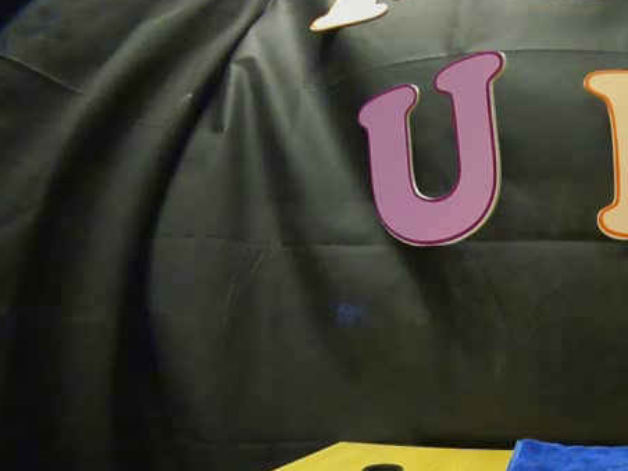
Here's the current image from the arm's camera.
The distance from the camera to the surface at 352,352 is 27 in.
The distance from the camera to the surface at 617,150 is 20 in.
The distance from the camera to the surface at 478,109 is 22 in.
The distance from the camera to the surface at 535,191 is 23 in.
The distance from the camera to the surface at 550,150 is 23 in.
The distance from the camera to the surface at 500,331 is 23 in.
